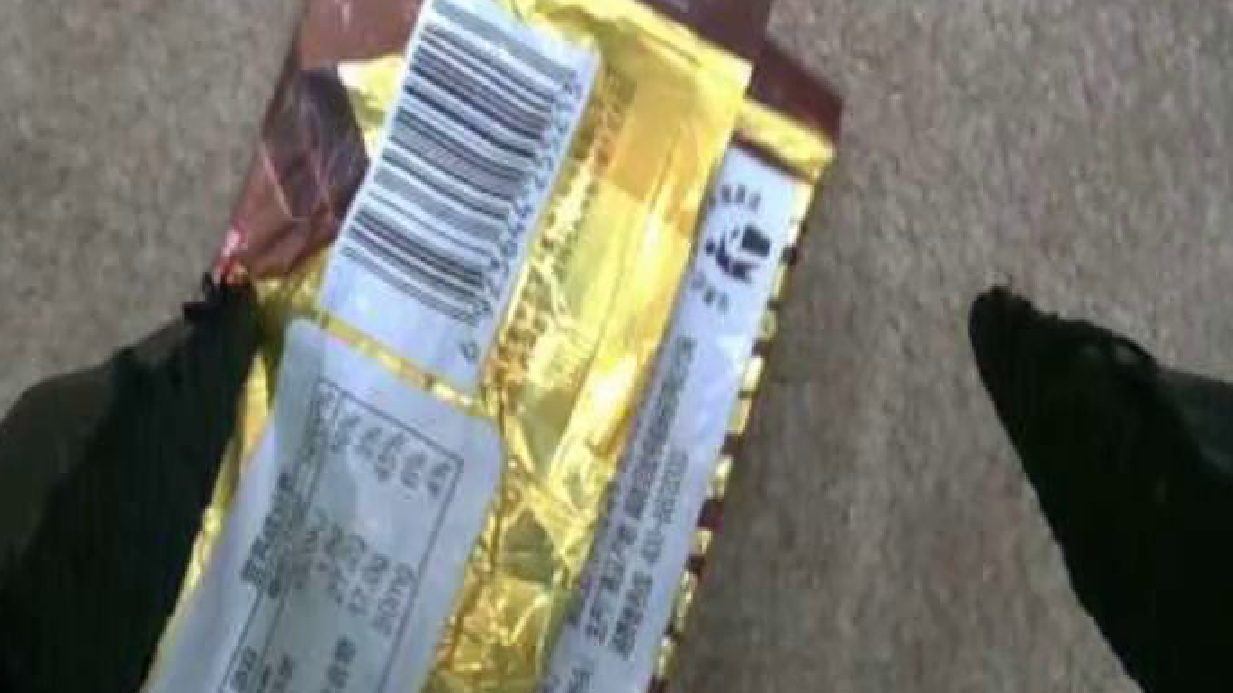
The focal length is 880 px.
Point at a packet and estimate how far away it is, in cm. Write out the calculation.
Position in the image: (463, 276)
Edge pixels: (252, 376), (605, 490)
Apparent size = √((605 - 252)² + (490 - 376)²) = 371 px
Real size ≈ 5.0 cm
Distance from the camera = focal length × real size / apparent size = 880 × 5.0 / 371 = 11.9 cm
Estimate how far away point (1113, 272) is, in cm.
14.0
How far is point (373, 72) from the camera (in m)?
0.124
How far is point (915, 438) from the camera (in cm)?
13.9
